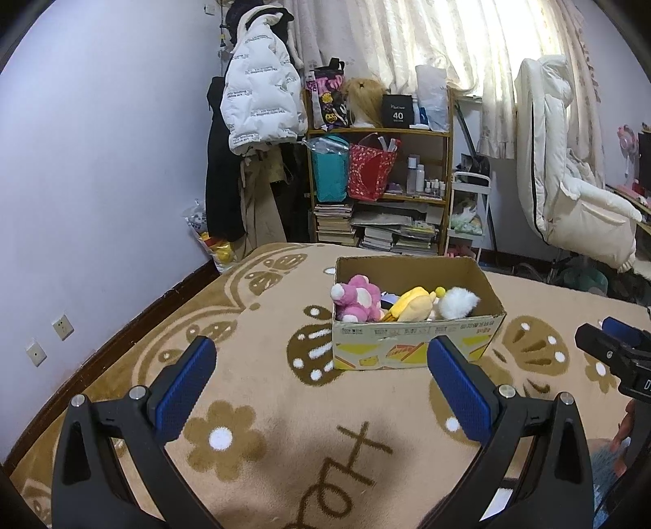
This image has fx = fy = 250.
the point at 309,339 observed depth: 40 cm.
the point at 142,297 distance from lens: 100 cm.
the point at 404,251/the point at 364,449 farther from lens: The point at 404,251.
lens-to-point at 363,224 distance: 124 cm.
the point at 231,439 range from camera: 25 cm.
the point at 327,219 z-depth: 126 cm.
